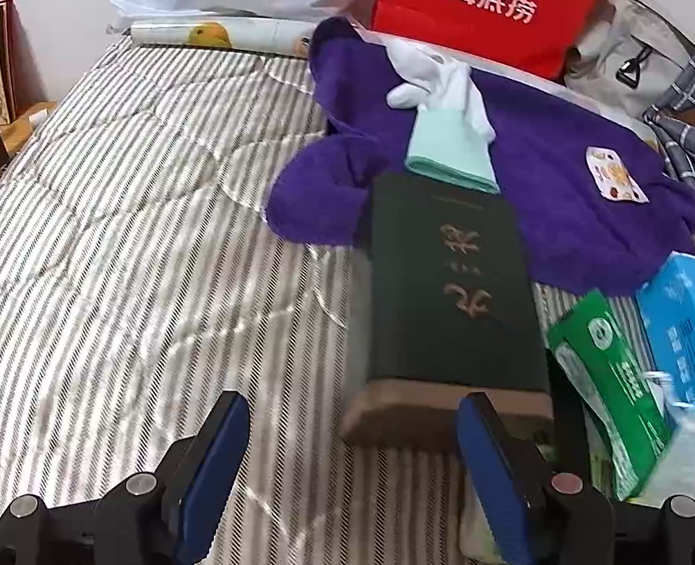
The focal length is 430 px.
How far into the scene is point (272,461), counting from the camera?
Depth: 0.179 m.
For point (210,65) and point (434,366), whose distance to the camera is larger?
Point (210,65) is further away.
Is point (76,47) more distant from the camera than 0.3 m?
Yes
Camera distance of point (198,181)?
Point (198,181) sits about 0.265 m away.
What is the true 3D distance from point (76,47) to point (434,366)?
roughly 0.689 m
